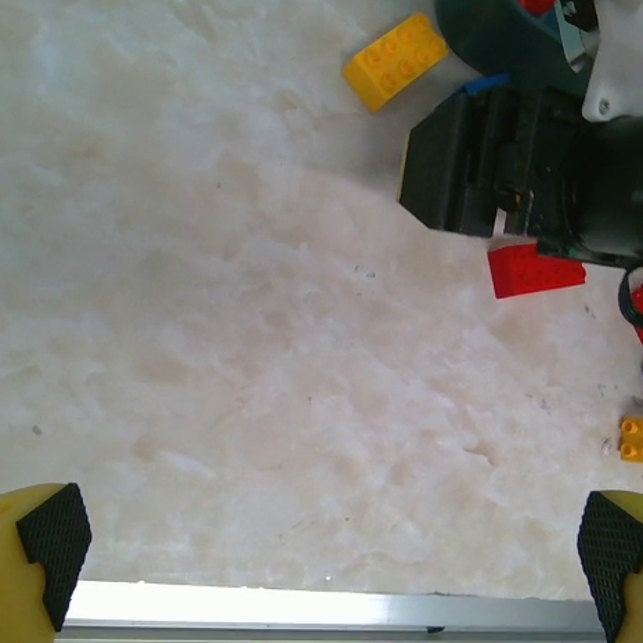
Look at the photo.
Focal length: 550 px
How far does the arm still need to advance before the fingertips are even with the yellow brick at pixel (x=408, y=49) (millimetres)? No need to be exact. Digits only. 297
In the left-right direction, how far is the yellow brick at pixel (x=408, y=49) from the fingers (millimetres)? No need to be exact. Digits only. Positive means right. 45
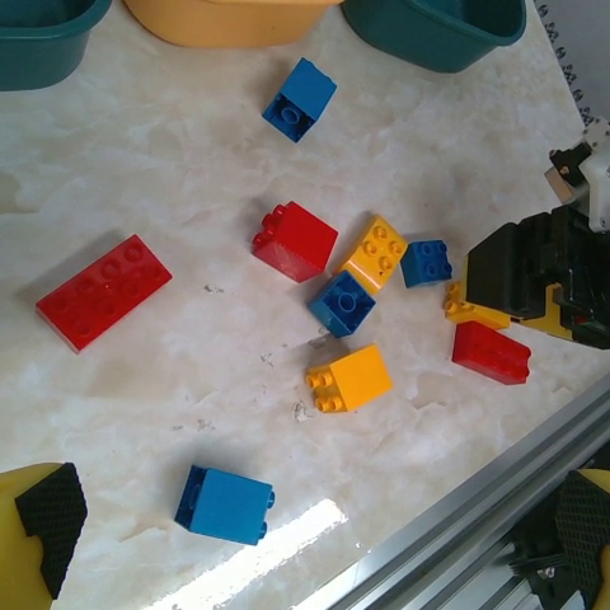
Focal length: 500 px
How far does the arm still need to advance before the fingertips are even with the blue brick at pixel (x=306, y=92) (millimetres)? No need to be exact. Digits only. 300
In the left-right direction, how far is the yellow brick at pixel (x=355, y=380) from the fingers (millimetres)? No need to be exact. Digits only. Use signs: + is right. 21
